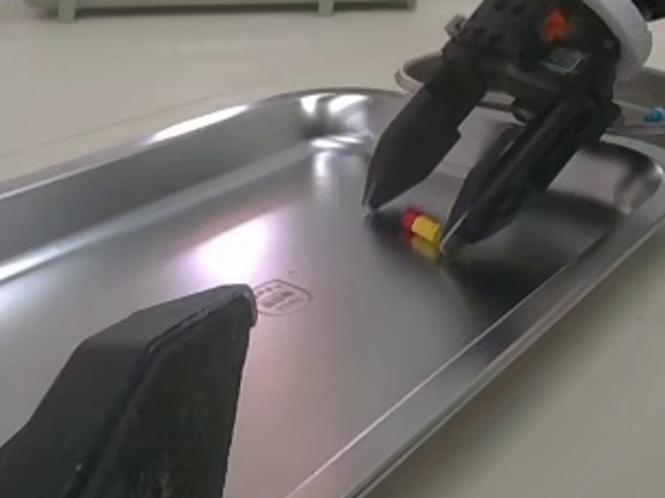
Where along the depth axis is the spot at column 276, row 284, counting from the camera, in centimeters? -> About 30.2 centimeters from the camera.
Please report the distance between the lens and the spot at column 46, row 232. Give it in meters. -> 0.338 meters from the camera.
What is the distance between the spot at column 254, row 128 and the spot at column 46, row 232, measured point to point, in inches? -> Roughly 4.5 inches.
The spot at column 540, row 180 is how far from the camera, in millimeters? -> Somewhere near 306 millimeters.
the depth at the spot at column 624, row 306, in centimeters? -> 26.8 centimeters or so.
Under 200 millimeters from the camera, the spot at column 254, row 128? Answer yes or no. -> No.
